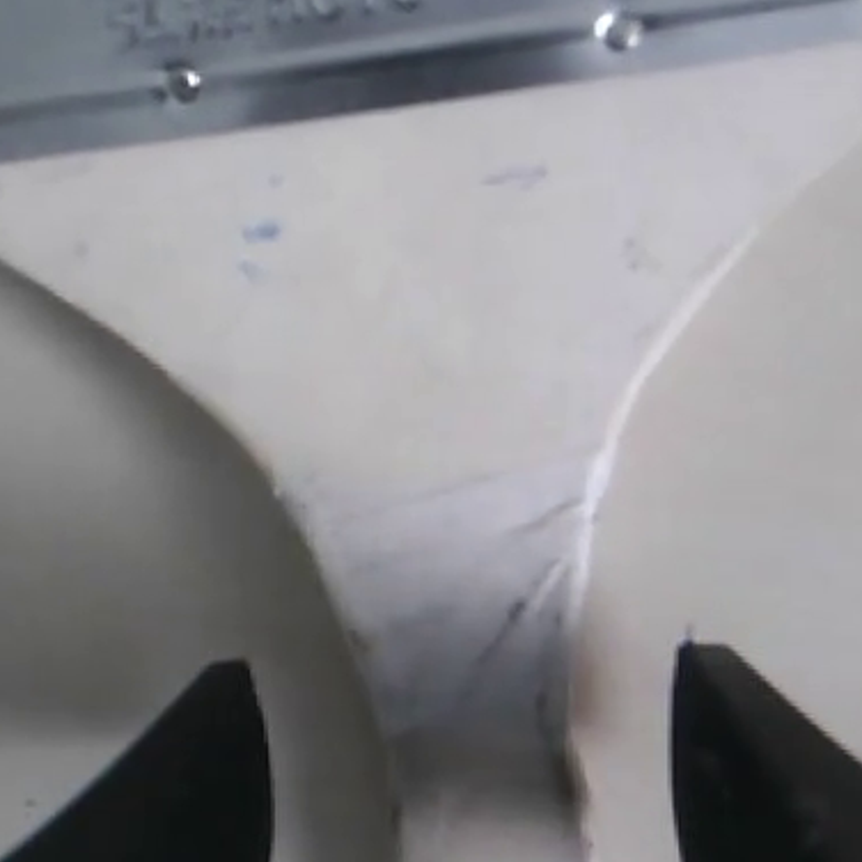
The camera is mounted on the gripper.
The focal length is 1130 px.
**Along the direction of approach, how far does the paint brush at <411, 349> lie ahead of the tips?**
7 mm.

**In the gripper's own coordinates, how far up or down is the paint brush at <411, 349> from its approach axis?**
40 mm up.

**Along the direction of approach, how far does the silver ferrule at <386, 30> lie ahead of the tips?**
10 mm.

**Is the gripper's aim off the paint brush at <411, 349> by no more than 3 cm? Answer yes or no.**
No.

